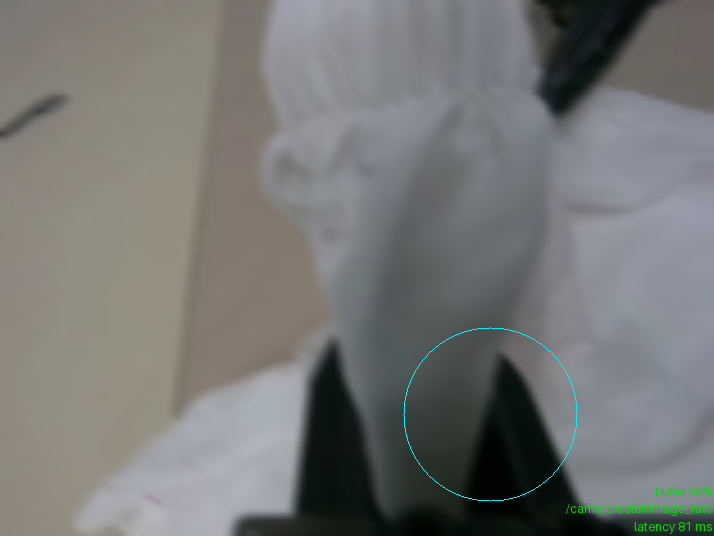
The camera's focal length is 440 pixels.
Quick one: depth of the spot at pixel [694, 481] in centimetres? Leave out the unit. 17
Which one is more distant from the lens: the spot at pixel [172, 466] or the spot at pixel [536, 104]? spot at pixel [172, 466]
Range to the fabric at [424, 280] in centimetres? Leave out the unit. 6
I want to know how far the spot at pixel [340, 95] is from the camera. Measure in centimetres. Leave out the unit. 6
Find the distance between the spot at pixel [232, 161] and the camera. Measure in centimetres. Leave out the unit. 32
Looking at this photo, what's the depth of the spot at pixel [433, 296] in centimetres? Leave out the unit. 6
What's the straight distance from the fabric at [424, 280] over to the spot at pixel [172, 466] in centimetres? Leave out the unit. 22
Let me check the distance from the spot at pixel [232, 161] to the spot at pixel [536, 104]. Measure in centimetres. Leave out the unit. 29
